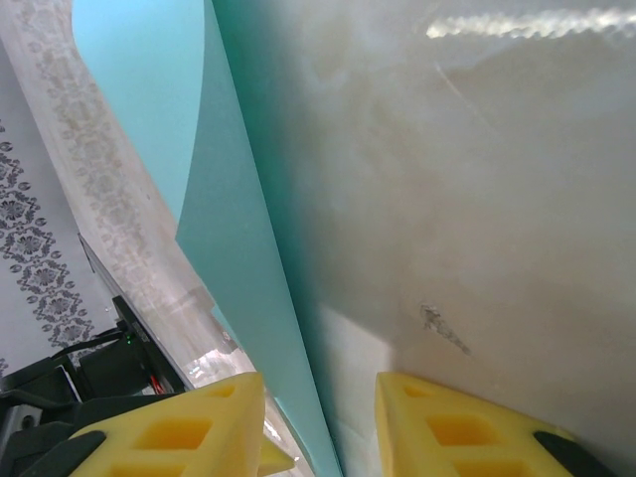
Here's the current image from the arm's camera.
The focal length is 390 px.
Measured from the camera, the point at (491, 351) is 68 mm away.
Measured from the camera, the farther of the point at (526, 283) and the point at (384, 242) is the point at (384, 242).
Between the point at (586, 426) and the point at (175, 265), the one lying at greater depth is the point at (175, 265).
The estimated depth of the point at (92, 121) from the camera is 242 mm.
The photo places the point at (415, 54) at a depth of 58 mm.
